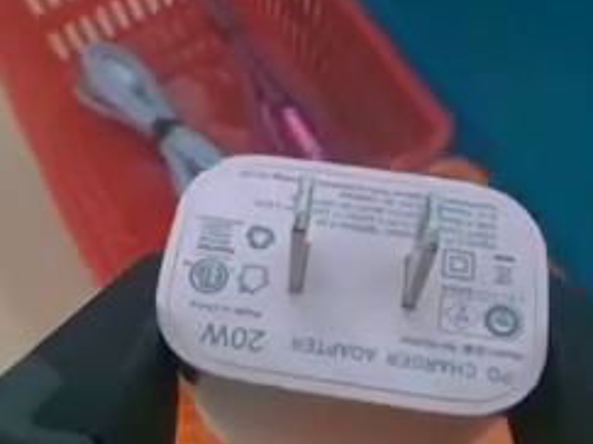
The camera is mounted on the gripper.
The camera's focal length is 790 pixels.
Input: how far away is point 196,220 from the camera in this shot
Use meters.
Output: about 0.088 m
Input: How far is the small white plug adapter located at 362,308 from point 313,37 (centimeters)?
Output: about 21.6 cm
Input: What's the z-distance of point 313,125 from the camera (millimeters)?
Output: about 284 mm
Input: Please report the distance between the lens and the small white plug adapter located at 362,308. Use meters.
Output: about 0.085 m
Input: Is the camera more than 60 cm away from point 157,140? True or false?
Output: false
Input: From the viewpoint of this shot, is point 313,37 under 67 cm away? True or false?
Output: true
